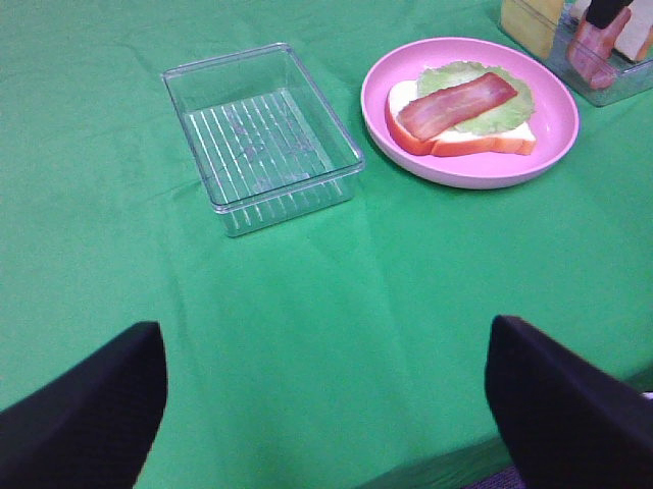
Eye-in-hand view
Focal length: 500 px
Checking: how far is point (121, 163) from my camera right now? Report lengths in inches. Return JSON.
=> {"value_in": 19.0}
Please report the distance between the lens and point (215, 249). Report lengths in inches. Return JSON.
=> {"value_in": 16.7}
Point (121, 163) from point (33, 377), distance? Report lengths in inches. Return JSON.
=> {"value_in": 8.2}
